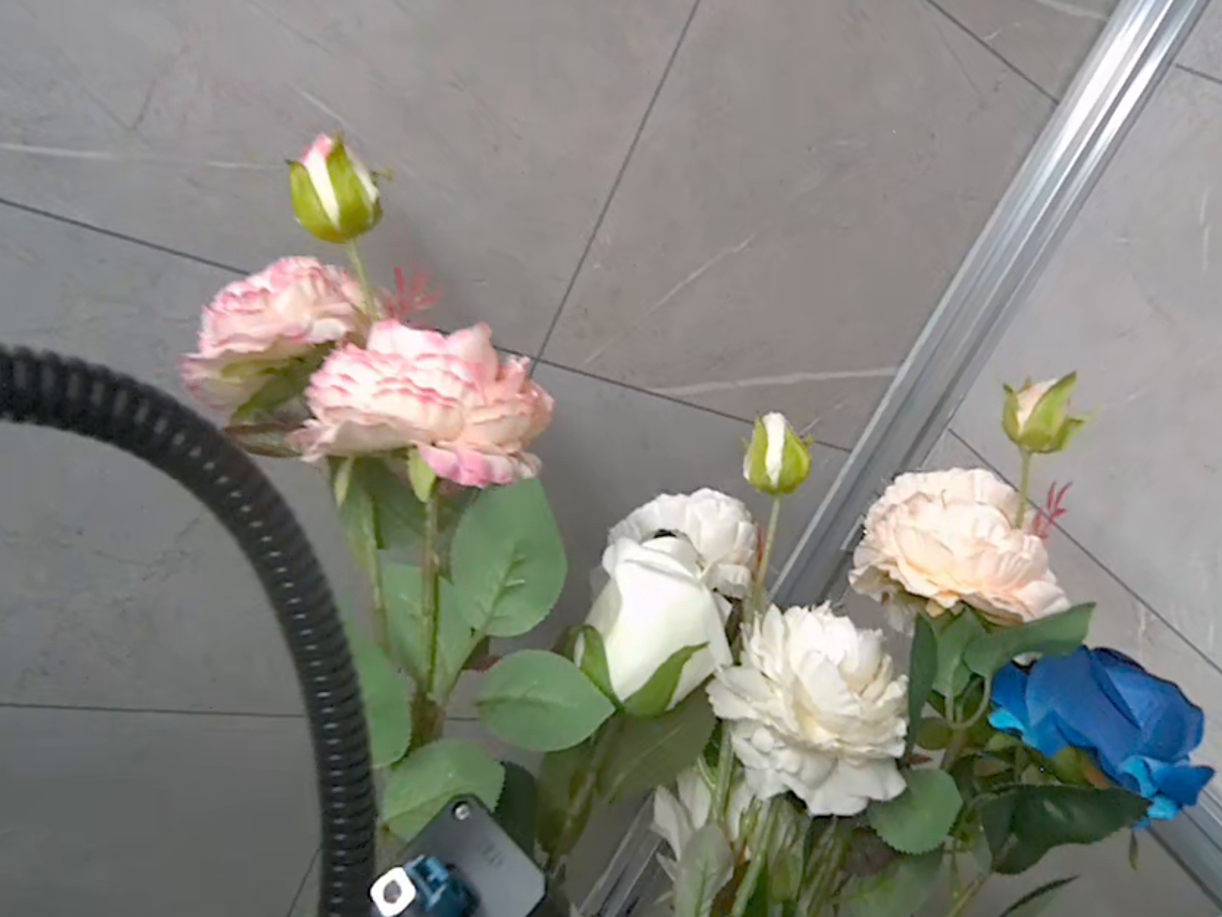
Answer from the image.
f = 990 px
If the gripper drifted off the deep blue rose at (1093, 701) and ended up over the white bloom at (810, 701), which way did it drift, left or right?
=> Left.
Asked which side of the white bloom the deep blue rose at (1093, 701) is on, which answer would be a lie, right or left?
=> Left.
